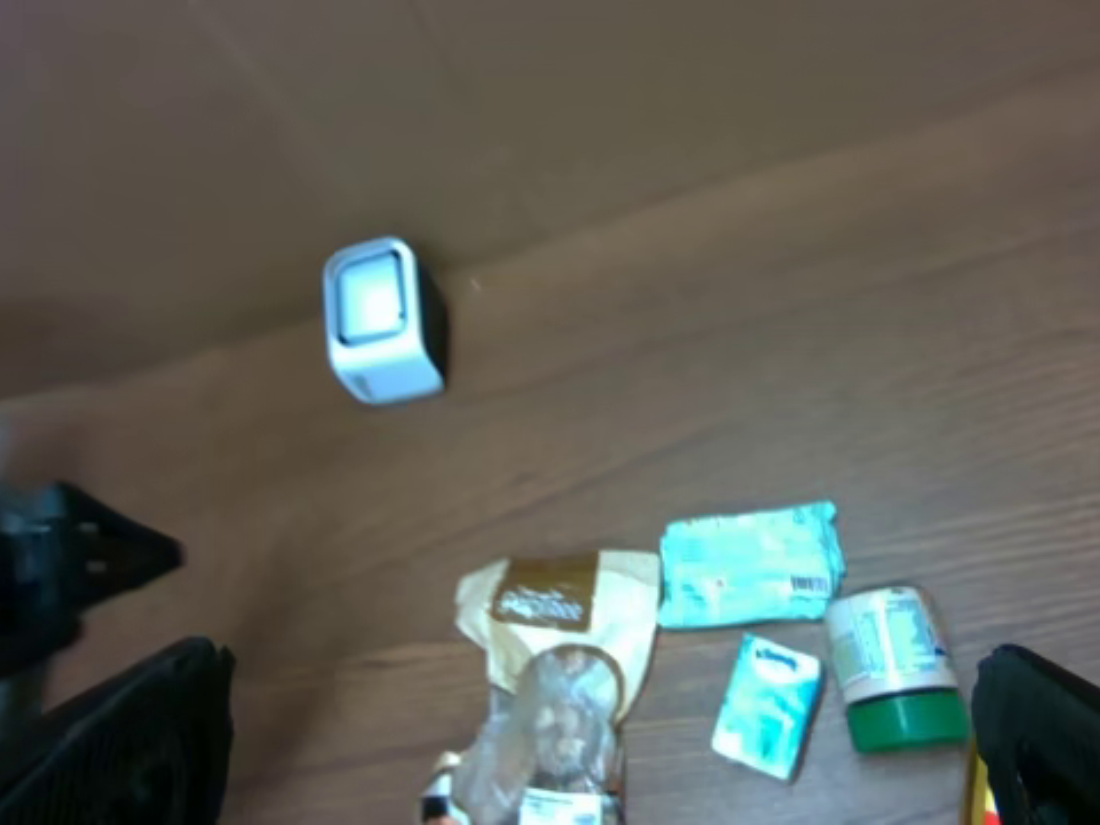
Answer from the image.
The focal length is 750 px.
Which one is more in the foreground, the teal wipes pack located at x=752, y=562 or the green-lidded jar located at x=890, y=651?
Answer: The green-lidded jar is the nearer one.
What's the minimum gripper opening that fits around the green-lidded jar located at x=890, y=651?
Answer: Just about 6.0 centimetres.
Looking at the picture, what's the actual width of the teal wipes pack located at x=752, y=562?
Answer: It measures about 7.2 centimetres.
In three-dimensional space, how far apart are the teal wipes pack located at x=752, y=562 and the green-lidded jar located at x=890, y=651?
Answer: I'd say 11.3 centimetres.
